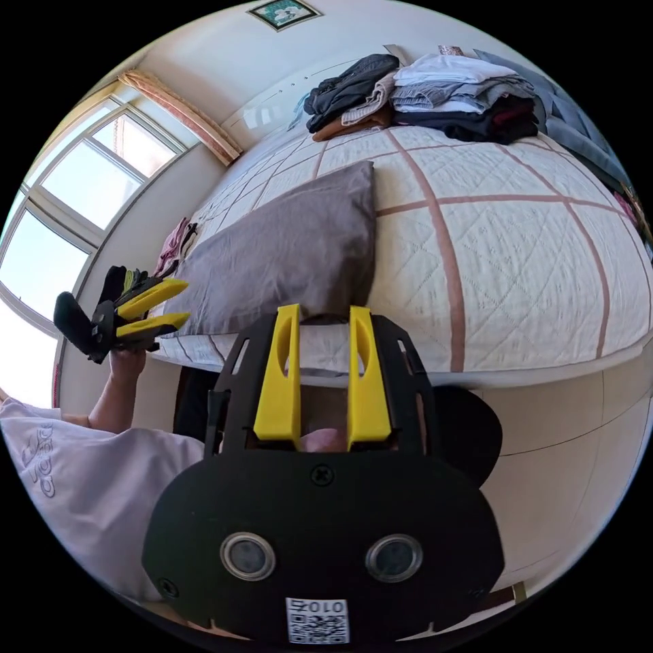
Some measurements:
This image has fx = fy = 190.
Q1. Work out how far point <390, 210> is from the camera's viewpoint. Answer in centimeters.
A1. Looking through the camera, point <390, 210> is about 17.7 cm away.

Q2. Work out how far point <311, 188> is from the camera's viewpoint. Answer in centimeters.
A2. Looking through the camera, point <311, 188> is about 24.5 cm away.

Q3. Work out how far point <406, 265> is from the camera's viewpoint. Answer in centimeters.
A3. Looking through the camera, point <406, 265> is about 15.3 cm away.

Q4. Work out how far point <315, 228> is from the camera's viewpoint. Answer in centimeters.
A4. Looking through the camera, point <315, 228> is about 20.0 cm away.

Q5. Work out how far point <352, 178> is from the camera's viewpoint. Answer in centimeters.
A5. Looking through the camera, point <352, 178> is about 20.3 cm away.

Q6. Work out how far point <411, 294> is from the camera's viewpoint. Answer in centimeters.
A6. Looking through the camera, point <411, 294> is about 14.8 cm away.

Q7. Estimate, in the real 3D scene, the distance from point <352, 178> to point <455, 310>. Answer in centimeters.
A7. The actual distance between point <352, 178> and point <455, 310> is close to 21.2 cm.

